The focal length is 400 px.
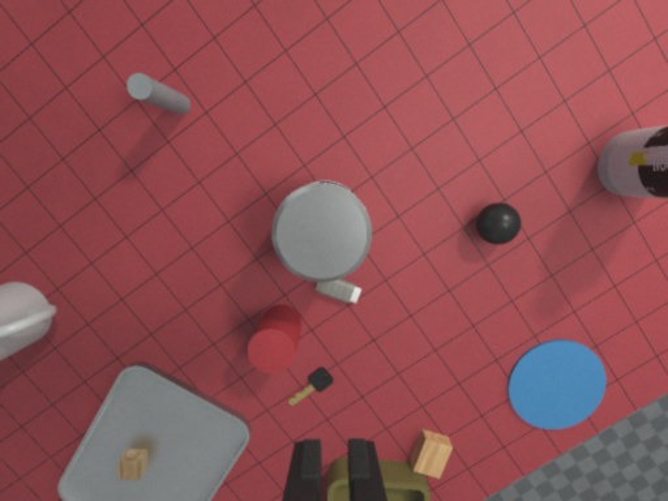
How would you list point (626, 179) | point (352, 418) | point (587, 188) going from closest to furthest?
point (626, 179) → point (587, 188) → point (352, 418)

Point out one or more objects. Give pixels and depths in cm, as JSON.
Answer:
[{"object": "ball", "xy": [499, 223], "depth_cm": 36.4}, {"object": "key", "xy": [315, 382], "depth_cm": 43.2}, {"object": "plug", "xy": [339, 290], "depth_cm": 40.4}, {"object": "block", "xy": [431, 453], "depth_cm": 43.0}, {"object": "coaster", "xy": [556, 384], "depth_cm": 43.0}, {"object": "cylinder", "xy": [275, 339], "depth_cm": 35.5}]

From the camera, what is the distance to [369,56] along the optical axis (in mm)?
374

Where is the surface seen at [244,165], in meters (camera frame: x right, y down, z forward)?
(-0.087, -0.083, 0.393)

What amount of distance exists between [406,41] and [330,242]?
0.213 meters

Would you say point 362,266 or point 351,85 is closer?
point 351,85

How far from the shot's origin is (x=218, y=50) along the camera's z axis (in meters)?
0.374

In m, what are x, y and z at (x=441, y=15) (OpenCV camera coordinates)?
(0.098, -0.214, 0.367)

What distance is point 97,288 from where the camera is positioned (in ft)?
1.368

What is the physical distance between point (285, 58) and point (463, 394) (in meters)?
0.388

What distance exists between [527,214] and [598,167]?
78mm

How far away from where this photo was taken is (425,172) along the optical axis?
393 mm

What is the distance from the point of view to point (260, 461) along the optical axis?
0.454 meters

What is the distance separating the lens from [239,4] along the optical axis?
0.366 m

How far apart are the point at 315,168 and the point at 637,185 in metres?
0.285

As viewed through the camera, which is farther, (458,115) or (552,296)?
(552,296)

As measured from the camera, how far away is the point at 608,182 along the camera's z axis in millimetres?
383

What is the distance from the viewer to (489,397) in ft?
1.436
